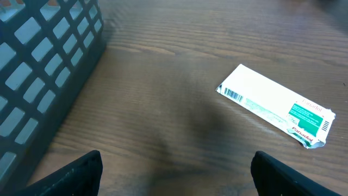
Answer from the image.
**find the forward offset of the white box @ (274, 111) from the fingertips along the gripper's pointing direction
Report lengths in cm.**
11.0 cm

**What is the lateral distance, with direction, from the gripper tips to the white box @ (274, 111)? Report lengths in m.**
Right by 0.119 m

